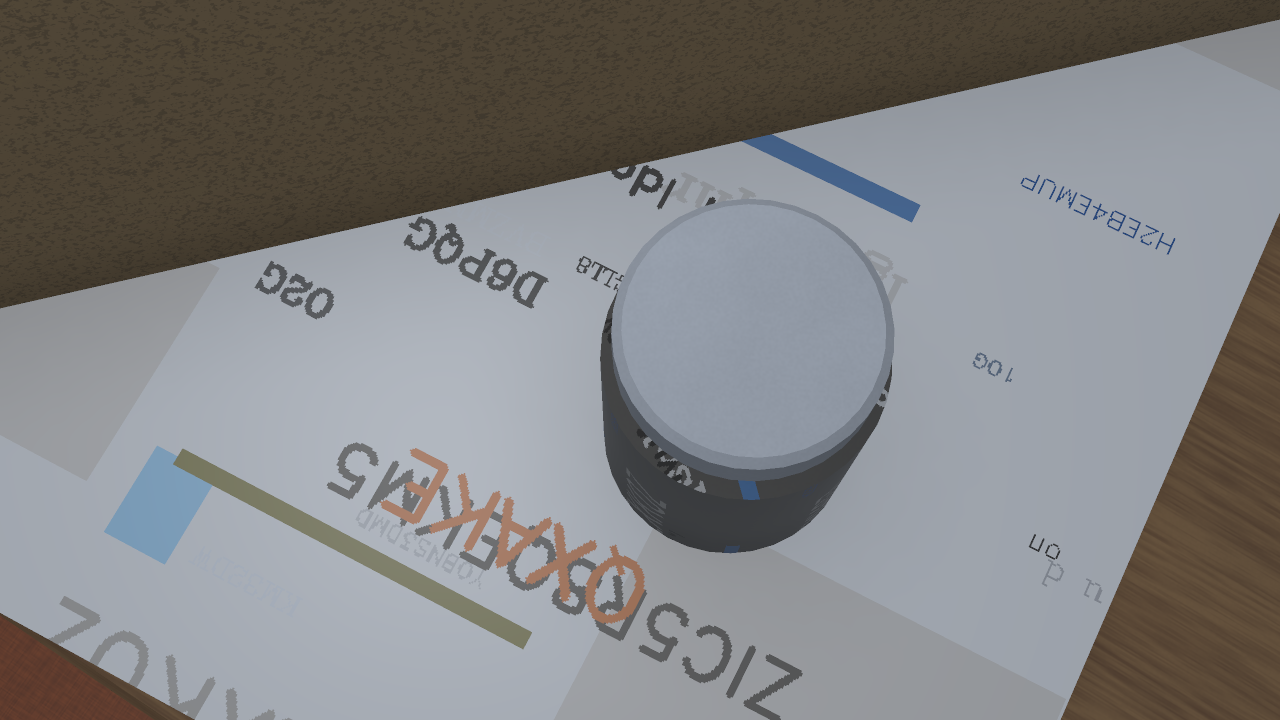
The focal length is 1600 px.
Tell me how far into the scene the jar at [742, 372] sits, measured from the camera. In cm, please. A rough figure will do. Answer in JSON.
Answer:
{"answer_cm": 32}
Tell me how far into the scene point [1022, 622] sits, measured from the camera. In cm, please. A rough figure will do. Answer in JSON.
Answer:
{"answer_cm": 40}
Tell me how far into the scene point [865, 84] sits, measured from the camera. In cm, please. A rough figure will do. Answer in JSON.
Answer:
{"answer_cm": 42}
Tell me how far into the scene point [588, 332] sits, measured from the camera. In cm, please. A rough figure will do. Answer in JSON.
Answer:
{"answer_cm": 42}
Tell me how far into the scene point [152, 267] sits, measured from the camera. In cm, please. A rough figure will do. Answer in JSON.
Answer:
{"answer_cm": 42}
